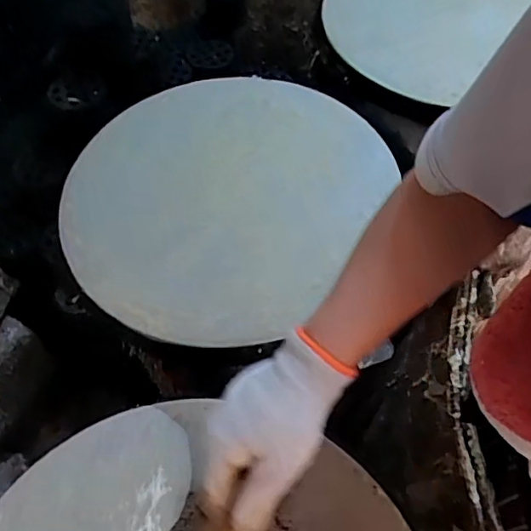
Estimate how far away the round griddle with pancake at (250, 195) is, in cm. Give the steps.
Opposite edges: (64, 183), (398, 183)
Actual span: about 37.9 cm
Span in pixels = 398 - 64 = 334 px
Focal length: about 520 px
Depth = focal length * actual span / span in pixels = 520 * 37.9 / 334 = 59.0 cm
